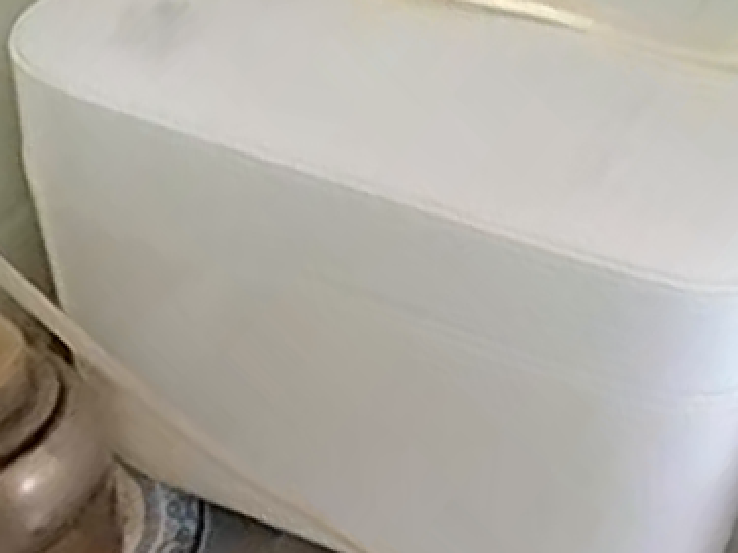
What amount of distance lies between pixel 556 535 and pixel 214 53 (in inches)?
9.35

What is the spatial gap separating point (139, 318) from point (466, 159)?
16.7cm

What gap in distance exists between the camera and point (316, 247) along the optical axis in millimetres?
477

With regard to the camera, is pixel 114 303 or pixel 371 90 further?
pixel 114 303

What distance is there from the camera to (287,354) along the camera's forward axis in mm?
520

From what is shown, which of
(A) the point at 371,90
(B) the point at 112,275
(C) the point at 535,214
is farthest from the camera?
(B) the point at 112,275

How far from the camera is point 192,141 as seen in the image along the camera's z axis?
0.473 m

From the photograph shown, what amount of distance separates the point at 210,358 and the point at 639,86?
0.674 feet

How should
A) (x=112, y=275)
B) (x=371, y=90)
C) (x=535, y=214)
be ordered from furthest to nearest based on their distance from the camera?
(x=112, y=275), (x=371, y=90), (x=535, y=214)

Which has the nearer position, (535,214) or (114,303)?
(535,214)

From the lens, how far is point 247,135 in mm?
474

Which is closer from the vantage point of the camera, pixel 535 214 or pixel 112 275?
pixel 535 214

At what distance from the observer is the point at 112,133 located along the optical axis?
0.489 metres

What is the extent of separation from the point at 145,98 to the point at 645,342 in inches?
8.03

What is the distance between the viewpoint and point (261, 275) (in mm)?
498

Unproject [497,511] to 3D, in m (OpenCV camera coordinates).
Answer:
(0.053, 0.098, 0.533)

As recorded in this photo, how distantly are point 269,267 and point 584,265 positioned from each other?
12.9cm

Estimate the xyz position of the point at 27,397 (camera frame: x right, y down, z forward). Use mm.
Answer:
(-130, 47, 520)

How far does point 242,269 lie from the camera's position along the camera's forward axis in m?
0.500

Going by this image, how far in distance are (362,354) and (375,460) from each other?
0.059 m

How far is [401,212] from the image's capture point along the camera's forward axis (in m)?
0.446

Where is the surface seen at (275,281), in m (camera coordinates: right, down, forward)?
(-0.034, 0.002, 0.497)

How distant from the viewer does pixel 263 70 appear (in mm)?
499
